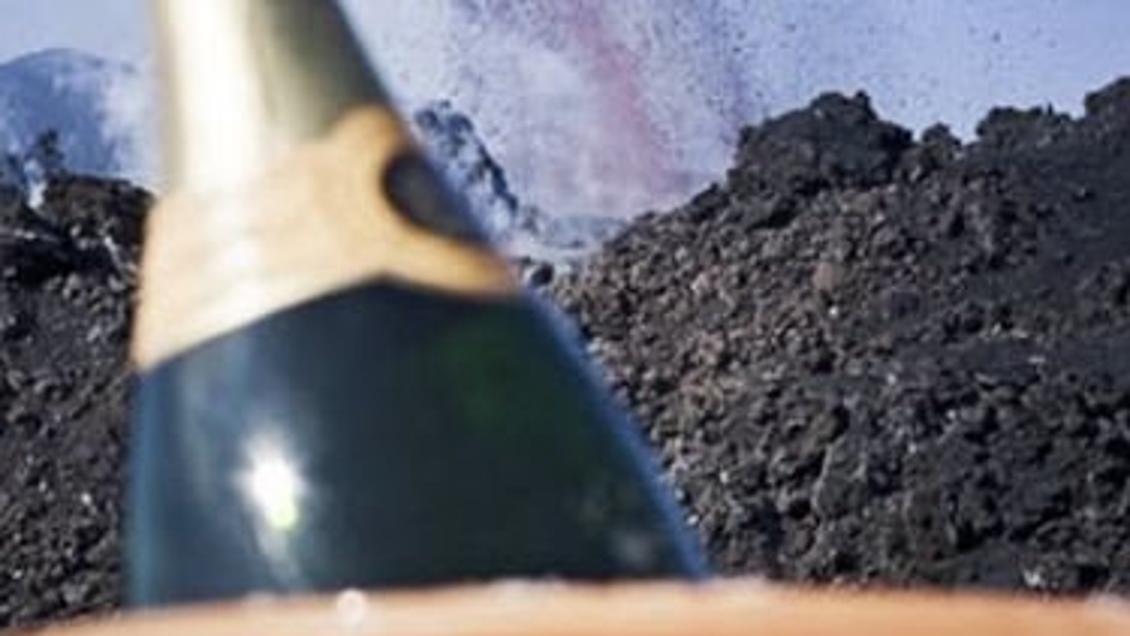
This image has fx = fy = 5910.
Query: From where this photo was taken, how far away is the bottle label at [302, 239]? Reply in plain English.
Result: In camera coordinates, the bottle label at [302, 239] has a depth of 100.7 cm.
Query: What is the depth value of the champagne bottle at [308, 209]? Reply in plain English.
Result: The distance from the camera to the champagne bottle at [308, 209] is 101.1 cm.
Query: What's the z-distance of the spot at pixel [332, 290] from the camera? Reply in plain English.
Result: The spot at pixel [332, 290] lies at roughly 100.6 cm from the camera.
